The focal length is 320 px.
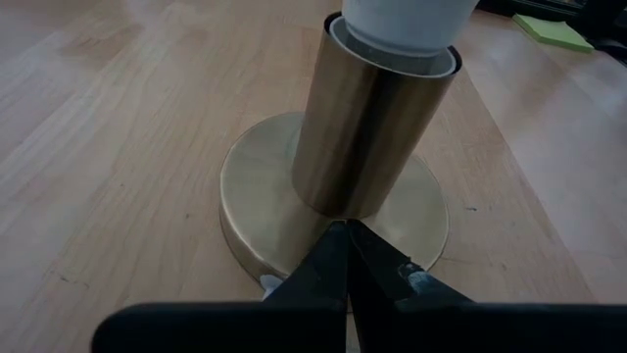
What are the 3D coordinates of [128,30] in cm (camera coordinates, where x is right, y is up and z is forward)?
(-14.1, 11.2, 23.6)

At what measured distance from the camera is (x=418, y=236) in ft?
0.435

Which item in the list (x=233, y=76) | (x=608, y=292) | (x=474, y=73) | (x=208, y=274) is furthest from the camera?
(x=474, y=73)

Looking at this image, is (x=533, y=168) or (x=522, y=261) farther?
(x=533, y=168)

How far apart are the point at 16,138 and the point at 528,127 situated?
351 mm

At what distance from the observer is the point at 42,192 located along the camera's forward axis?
13.7cm

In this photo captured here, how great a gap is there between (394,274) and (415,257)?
6.3 cm

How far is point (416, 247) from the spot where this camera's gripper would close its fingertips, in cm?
3.7

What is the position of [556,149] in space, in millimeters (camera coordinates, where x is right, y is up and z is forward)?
(198, 25, 258)

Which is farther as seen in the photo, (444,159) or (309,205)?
(444,159)

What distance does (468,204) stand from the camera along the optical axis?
193 millimetres

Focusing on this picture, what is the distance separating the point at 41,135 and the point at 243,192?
0.372ft

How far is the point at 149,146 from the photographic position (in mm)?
167

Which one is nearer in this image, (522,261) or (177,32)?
(522,261)

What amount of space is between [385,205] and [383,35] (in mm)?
76

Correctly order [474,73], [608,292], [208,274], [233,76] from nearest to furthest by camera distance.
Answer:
[208,274], [608,292], [233,76], [474,73]

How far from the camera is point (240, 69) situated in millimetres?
235

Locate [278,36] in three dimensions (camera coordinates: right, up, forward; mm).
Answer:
(-33, 128, 284)

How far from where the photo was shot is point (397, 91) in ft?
0.284

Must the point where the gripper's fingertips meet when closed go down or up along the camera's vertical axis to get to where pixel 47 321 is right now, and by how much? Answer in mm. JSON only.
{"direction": "down", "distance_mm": 29}

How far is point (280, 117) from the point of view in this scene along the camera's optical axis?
165 millimetres

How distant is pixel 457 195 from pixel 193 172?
0.154 meters

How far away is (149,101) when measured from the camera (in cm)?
19.0

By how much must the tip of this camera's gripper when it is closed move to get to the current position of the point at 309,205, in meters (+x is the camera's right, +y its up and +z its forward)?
(-0.013, 0.009, 0.019)

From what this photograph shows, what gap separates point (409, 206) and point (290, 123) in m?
0.072

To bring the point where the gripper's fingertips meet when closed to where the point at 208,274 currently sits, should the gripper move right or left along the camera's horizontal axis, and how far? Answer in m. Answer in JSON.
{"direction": "left", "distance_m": 0.050}

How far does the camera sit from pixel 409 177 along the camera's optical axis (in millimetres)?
155
